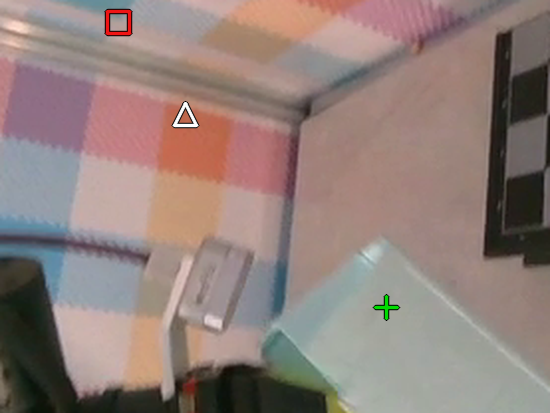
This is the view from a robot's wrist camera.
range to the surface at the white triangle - 0.985 m
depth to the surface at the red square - 0.869 m
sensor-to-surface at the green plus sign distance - 0.211 m
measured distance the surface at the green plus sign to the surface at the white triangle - 0.799 m
